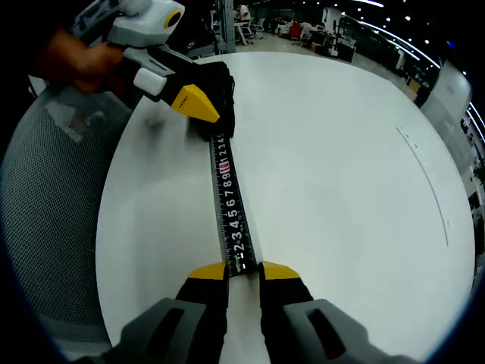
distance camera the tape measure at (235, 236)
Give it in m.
Seen from the camera, the tape measure at (235, 236) lies at a depth of 0.124 m.
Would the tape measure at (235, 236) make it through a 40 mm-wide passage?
yep
